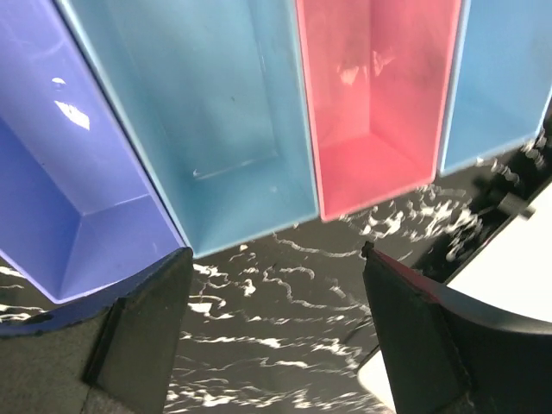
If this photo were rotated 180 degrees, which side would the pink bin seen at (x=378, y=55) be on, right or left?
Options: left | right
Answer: left
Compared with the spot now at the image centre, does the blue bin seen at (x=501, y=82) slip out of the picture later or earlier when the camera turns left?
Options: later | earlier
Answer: earlier
